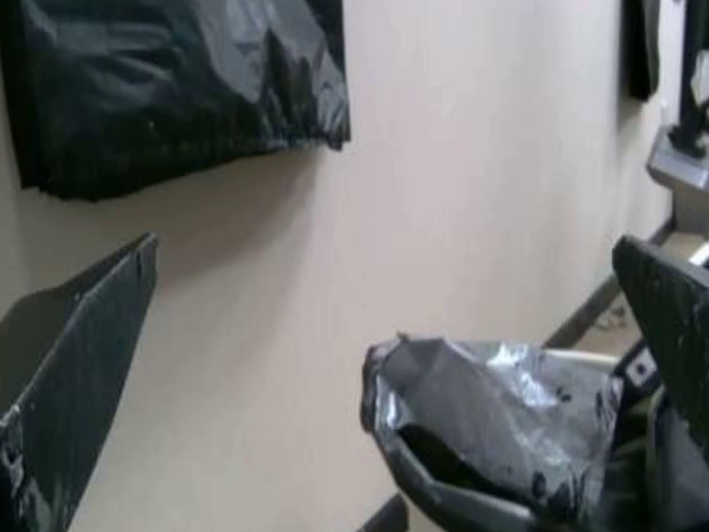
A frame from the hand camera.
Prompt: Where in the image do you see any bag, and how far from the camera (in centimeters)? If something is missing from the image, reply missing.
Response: [504, 409], 28.9 centimetres

